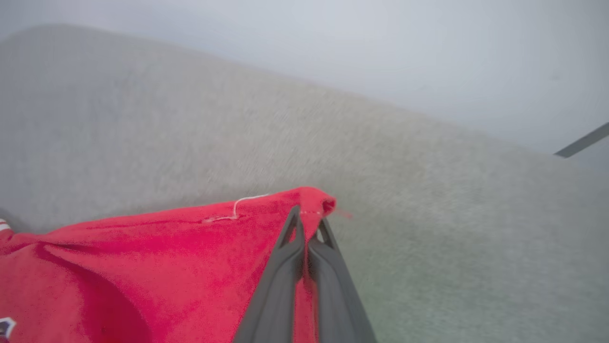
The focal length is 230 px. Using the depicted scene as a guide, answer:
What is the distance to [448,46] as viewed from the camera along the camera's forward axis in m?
0.308

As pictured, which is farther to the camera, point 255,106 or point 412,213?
point 255,106

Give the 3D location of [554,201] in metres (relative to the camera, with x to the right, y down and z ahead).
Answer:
(0.197, 0.010, 0.176)

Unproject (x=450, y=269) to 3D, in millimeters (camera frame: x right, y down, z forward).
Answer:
(99, 55, 158)

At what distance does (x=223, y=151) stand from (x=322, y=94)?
11.6 centimetres

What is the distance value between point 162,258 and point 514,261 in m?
0.244

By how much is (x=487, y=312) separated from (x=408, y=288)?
51 mm

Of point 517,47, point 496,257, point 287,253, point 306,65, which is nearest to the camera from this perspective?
point 287,253

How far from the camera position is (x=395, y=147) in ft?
0.673

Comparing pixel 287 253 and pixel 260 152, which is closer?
pixel 287 253

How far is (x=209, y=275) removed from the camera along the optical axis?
155 mm

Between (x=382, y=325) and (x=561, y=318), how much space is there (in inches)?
4.61

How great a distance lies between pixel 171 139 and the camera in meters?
0.222

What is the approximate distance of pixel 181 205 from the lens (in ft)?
0.627

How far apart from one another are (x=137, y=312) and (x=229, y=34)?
47.1 centimetres

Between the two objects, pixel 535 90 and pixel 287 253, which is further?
pixel 535 90

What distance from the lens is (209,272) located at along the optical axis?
156mm

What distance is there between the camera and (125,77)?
0.270 m

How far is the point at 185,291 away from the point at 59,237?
105mm

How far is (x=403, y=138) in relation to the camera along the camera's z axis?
20.9 centimetres

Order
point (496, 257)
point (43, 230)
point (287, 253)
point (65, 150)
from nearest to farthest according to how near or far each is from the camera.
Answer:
1. point (287, 253)
2. point (496, 257)
3. point (43, 230)
4. point (65, 150)

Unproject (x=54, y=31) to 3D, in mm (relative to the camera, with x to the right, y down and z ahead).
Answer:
(-410, -258, 355)

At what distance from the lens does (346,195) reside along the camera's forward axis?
0.611 ft
